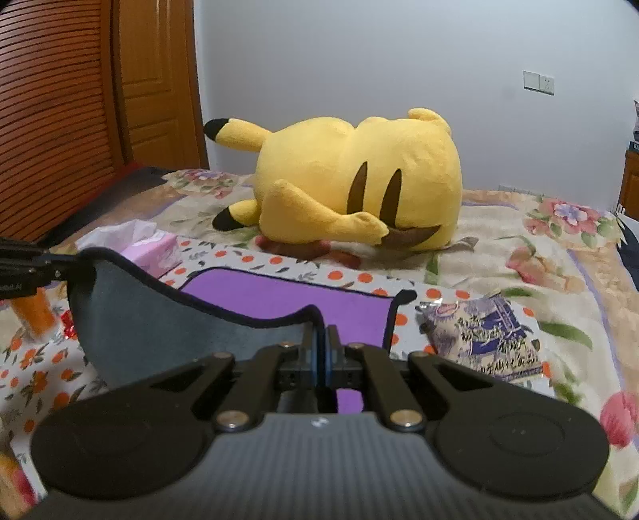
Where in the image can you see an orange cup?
[34,312]

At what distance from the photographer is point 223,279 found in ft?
1.350

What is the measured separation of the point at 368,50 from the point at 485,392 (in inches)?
62.60

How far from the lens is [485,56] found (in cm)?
98.3

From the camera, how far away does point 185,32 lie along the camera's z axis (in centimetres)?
131.6

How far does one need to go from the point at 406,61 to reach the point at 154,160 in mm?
1472

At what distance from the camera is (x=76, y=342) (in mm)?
291

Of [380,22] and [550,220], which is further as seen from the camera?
[380,22]

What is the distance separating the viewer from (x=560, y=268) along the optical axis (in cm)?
42.0

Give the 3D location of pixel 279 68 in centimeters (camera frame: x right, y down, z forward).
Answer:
(-23.5, -109.9, 140.4)

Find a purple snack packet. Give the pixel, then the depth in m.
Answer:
(487, 336), 0.254 m

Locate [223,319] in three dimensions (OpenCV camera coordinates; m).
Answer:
(-0.060, 0.035, 0.172)

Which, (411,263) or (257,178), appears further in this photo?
(257,178)

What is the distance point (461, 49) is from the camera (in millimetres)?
1017

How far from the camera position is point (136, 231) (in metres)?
0.404

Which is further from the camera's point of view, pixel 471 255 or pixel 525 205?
pixel 525 205

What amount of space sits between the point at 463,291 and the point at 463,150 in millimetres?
1202

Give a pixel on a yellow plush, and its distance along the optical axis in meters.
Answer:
[356,184], 0.460 meters

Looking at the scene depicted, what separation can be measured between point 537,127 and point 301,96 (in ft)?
4.138

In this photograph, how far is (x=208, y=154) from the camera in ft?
6.074

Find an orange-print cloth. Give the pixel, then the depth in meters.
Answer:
[256, 256], 0.474 meters
